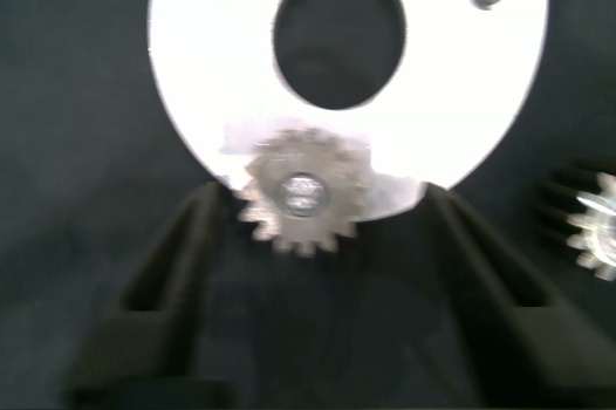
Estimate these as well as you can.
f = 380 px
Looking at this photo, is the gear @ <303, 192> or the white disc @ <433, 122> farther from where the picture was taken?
The white disc
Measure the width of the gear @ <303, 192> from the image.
Approx. 0.037m
